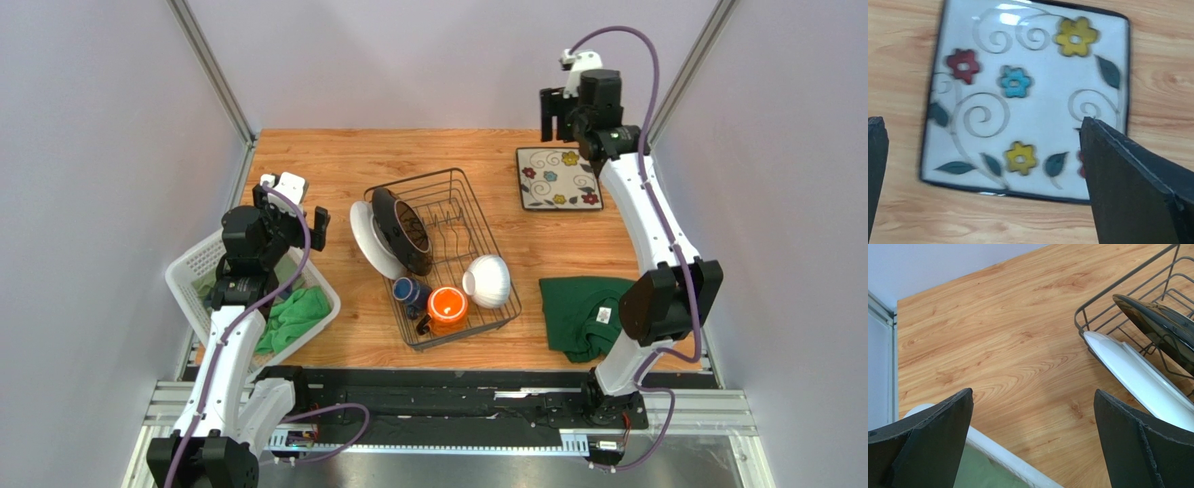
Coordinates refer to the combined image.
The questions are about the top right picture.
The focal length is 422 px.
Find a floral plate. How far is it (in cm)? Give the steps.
Location: (1028, 96)
Endpoints: (929, 84), (1128, 111)
Span in pixels = √((1128 - 929)² + (111 - 84)²) = 201 px
True span ≈ 21.1 cm
Depth = focal length × true span / span in pixels = 422 × 21.1 / 201 = 44.3 cm
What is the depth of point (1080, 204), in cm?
43.2
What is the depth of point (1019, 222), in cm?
42.6
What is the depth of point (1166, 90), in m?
0.477
